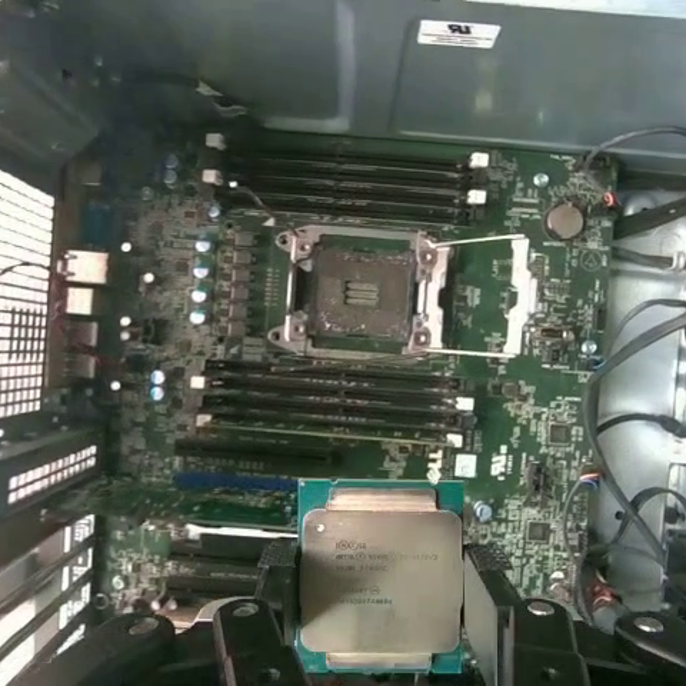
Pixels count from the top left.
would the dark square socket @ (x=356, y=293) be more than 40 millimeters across Yes
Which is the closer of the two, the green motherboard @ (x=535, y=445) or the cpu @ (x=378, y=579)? The cpu
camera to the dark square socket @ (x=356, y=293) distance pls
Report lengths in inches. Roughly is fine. 13 inches
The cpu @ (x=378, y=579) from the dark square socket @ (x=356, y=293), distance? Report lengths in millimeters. 203 millimeters
